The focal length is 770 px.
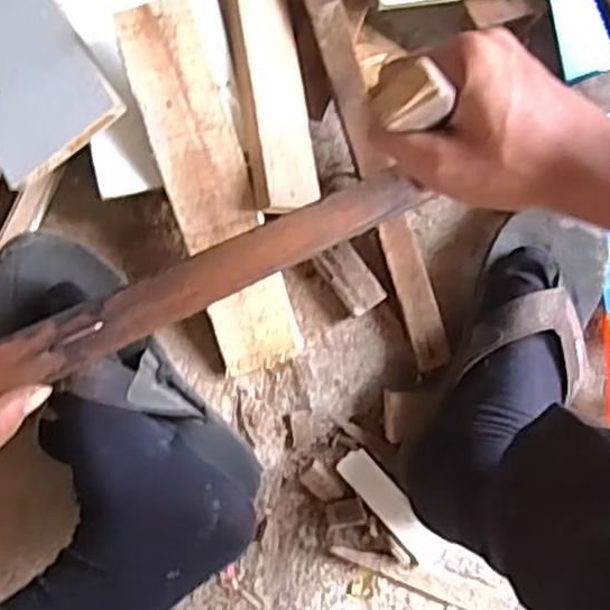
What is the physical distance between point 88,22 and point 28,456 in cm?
33.5

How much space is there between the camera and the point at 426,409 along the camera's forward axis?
2.078 feet

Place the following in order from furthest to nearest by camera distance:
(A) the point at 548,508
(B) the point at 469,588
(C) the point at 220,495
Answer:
1. (B) the point at 469,588
2. (C) the point at 220,495
3. (A) the point at 548,508

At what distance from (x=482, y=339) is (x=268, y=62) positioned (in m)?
0.271

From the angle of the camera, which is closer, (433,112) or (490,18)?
(433,112)

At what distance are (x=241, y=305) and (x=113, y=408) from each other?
13.3 cm

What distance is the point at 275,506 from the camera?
2.198ft

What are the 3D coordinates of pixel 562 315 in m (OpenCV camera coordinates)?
(0.199, 0.007, 0.604)

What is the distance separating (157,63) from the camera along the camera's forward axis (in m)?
0.546

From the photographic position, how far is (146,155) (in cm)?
56.9

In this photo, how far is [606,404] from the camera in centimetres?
69.9

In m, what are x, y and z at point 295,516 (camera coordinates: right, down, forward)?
(-0.009, 0.179, 0.673)

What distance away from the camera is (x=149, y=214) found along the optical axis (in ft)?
2.051

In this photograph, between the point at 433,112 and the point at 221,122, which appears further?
the point at 221,122

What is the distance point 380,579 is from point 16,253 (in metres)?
0.403

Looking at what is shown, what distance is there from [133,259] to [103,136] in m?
0.110

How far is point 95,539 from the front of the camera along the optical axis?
50.9cm

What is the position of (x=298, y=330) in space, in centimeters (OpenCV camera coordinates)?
(-0.6, 2.0, 63.8)

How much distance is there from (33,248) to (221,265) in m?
0.160

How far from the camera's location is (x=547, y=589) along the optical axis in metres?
0.417

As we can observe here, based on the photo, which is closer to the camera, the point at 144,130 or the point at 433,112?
the point at 433,112

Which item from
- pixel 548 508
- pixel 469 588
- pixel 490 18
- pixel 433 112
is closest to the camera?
pixel 433 112

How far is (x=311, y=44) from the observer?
62.2 centimetres
